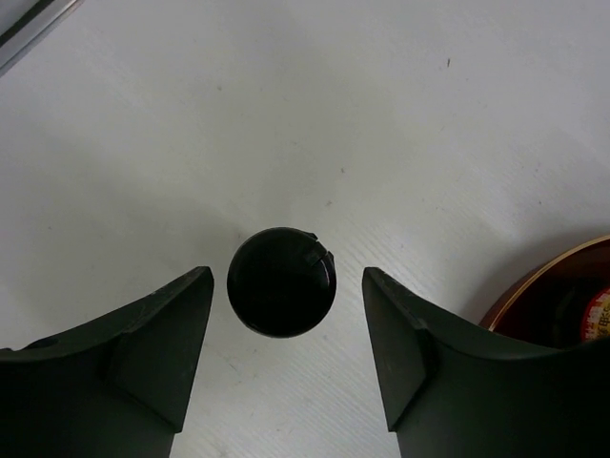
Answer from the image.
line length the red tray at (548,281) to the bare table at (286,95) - 21.7 cm
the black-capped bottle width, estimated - 4.0 cm
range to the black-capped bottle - 13.6 cm
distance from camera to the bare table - 25.0 cm
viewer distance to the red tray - 24.9 cm
